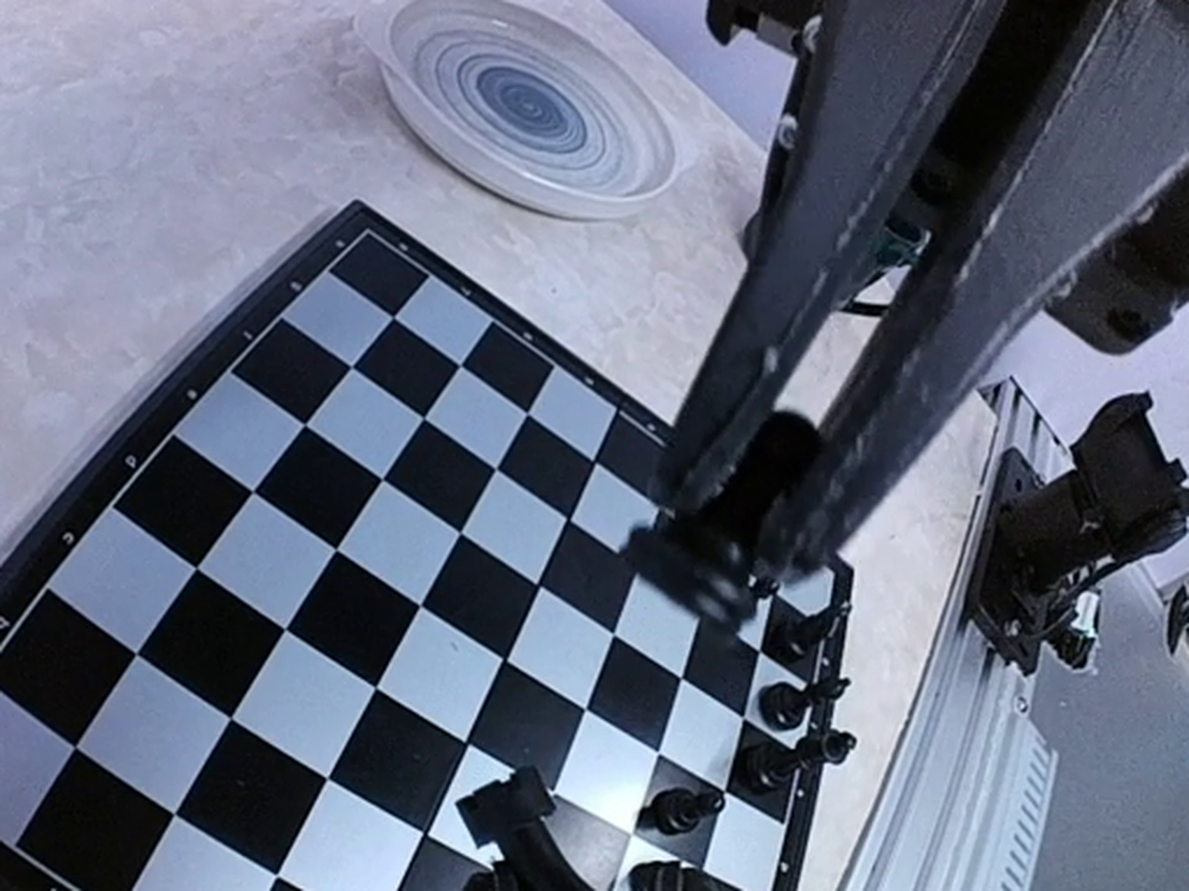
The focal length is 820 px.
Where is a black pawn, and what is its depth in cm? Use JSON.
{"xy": [678, 808], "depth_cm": 25.9}
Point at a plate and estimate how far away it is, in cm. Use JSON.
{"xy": [517, 101], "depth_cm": 43.0}
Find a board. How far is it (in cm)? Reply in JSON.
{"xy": [331, 594], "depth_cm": 23.9}
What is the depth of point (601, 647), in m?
0.28
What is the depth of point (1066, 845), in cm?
40.3
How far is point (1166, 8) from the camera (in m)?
0.06
